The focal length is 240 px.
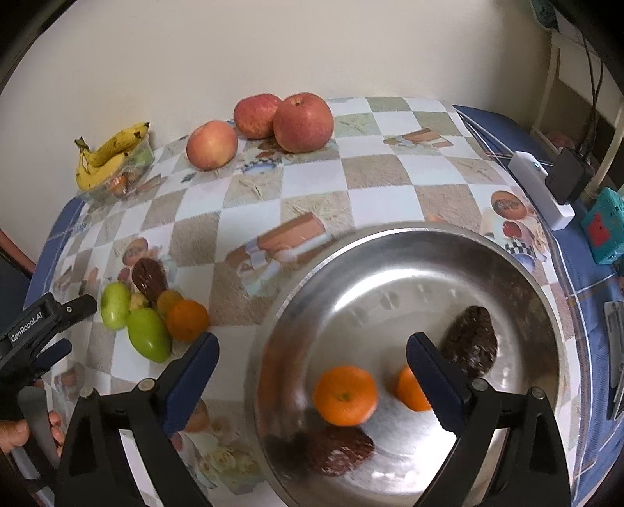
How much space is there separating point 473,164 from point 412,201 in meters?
0.121

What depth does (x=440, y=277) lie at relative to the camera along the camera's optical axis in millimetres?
172

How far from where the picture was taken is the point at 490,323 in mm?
130

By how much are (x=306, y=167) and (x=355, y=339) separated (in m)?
0.192

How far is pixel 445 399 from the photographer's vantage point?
0.067 m

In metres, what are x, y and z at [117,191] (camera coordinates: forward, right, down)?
(0.312, -0.350, -0.140)

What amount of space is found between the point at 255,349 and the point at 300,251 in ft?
0.307

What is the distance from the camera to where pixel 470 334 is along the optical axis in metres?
0.128

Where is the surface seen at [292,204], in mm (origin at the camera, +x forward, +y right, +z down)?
(225, -17, -62)

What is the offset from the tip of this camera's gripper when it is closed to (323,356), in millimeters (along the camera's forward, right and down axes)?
(32, 8, 26)

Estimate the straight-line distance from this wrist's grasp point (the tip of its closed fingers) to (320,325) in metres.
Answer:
0.040

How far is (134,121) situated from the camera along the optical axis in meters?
0.318

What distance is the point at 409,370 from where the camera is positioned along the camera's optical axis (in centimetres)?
12.9

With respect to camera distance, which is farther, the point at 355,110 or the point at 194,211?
the point at 355,110

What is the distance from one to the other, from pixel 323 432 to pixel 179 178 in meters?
0.355

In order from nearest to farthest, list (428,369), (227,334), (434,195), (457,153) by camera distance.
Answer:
(428,369) → (227,334) → (434,195) → (457,153)

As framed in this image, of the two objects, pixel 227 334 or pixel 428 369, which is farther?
pixel 227 334

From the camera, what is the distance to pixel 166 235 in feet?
0.795

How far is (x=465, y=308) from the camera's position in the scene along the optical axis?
0.159 m

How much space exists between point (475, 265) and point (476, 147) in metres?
0.223

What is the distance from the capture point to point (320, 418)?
140 millimetres

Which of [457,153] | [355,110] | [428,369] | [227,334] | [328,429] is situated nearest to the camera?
[428,369]

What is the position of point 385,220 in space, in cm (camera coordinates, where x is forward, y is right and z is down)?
(20.1, 6.6, -4.2)

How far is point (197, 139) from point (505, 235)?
0.370 m

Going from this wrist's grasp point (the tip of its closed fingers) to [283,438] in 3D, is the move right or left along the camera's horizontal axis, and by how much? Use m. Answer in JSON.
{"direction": "left", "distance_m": 0.019}

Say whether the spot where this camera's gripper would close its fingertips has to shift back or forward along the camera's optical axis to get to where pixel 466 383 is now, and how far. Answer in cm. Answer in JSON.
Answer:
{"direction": "back", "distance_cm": 6.4}

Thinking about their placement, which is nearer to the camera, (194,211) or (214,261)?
(214,261)
